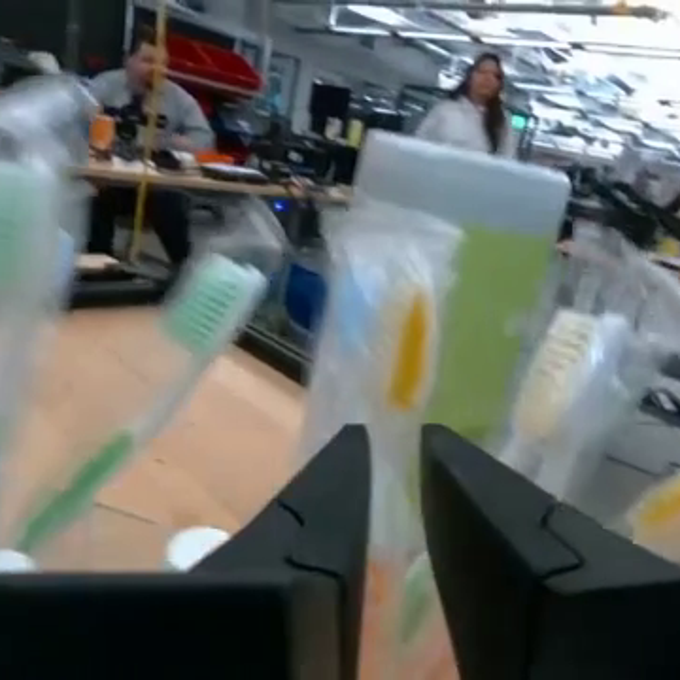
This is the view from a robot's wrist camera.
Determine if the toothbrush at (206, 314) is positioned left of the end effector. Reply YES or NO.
YES
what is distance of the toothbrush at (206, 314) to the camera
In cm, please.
17
